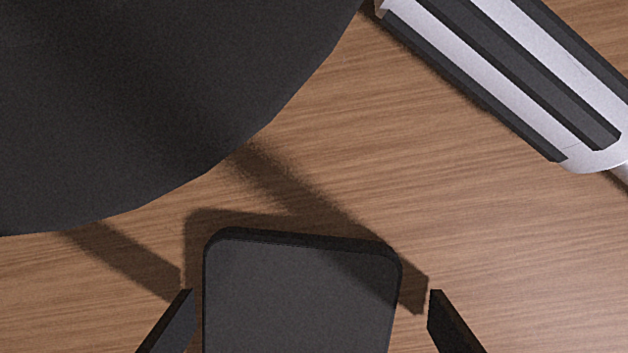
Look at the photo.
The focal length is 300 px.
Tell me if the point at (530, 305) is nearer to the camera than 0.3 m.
Yes.
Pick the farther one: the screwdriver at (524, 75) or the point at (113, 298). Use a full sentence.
Of the screwdriver at (524, 75) and the point at (113, 298), the one sitting further away is the point at (113, 298).
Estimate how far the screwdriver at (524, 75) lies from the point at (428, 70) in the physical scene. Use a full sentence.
The point at (428, 70) and the screwdriver at (524, 75) are 0.028 m apart.
